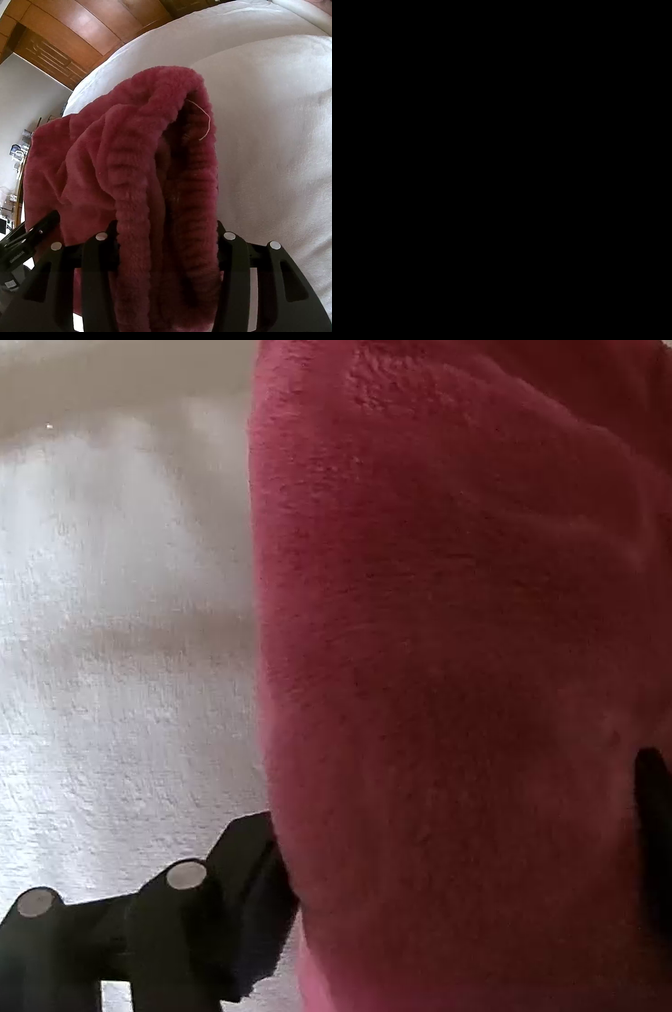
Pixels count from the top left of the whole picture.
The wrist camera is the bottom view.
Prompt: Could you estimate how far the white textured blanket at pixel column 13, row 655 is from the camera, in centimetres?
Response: It's about 18.5 centimetres away.

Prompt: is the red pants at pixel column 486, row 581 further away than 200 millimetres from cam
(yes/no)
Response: no

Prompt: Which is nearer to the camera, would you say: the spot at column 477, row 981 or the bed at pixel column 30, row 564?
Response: Looks like the spot at column 477, row 981.

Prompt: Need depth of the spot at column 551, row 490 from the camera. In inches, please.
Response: Maybe 3.7 inches.

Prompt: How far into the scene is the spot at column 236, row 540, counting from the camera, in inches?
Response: Somewhere near 7.6 inches.

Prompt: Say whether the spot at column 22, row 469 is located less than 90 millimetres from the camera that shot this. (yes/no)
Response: no

